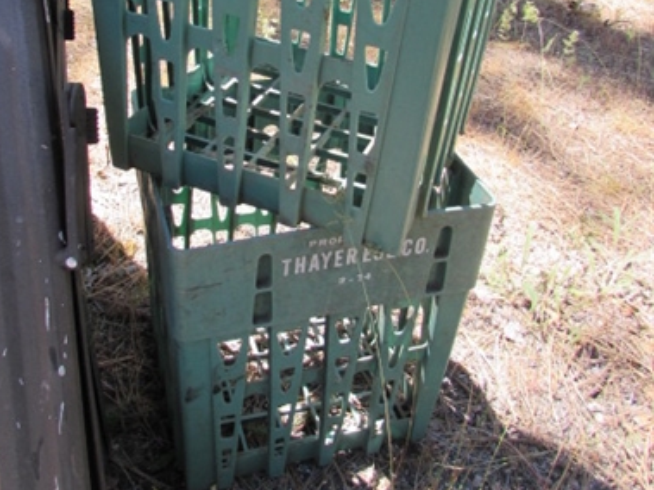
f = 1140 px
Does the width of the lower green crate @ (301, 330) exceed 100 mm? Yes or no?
yes
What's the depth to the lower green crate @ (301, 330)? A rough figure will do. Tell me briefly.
Looks like 1085 mm.
